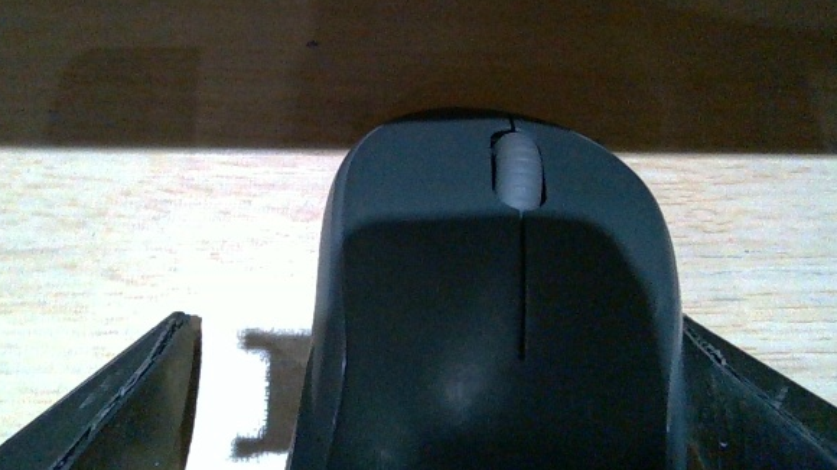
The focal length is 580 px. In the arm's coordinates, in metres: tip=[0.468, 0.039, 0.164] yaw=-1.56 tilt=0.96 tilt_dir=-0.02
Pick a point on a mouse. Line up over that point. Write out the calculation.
Mouse: pixel (498, 346)
Where the gripper would land: (420, 337)
Gap right in the picture ≈ 0.009 m
Gap up in the picture ≈ -0.005 m
Picture right, in the arm's axes = (cos(yaw), sin(yaw)) = (cos(-1.56), sin(-1.56)) = (0.011, -1.000)
Picture up, in the arm's axes = (-sin(yaw), cos(yaw)) = (1.000, 0.011)
Move = gap right · picture right + gap up · picture up = 0.009 · (0.011, -1.000) + (-0.005) · (1.000, 0.011) = (-0.005, -0.009) m
New position = tip + move = (0.468, 0.039) + (-0.005, -0.009) = (0.463, 0.030) m
Length of the move = √((-0.005)² + (-0.009)²) = 0.010 m
Lined up before moving (within 0.02 m)? 0.010 < 0.02, so yes
